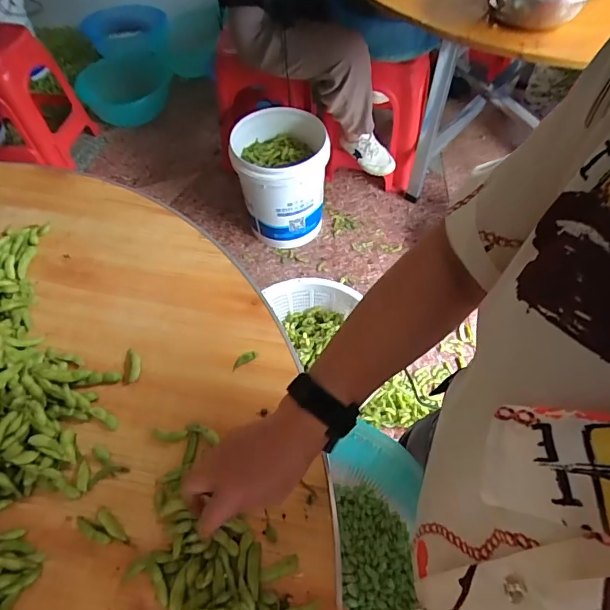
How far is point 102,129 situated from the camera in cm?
194.7

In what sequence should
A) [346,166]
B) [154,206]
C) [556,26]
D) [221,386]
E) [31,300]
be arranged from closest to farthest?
[221,386] < [31,300] < [154,206] < [556,26] < [346,166]

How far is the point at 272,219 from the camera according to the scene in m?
1.475

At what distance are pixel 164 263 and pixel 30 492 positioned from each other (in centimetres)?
31.6

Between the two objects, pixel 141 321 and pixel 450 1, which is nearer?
pixel 141 321

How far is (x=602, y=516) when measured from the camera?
16.2 centimetres

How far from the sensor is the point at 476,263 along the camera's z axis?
31.3 cm

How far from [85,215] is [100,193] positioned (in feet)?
0.151

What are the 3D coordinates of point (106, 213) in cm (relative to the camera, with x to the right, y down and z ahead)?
(-30.0, -13.9, 66.8)

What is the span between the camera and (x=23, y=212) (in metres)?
0.674

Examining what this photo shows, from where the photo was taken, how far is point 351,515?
2.282ft

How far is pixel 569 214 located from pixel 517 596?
0.584ft

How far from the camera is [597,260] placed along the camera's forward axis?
179mm

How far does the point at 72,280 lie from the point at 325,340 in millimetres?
717

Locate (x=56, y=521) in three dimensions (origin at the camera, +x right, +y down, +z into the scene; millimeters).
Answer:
(-246, 215, 436)

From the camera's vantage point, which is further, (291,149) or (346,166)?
(346,166)

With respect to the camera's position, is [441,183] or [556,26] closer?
[556,26]

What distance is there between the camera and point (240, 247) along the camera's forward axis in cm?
161.7

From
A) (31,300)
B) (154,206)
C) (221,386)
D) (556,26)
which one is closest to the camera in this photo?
(221,386)

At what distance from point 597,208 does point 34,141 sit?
2.000 m

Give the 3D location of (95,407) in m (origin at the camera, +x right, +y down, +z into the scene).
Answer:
(-0.232, 0.114, 0.488)

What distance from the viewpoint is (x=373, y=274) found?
1515 mm

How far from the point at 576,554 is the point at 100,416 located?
1.512ft
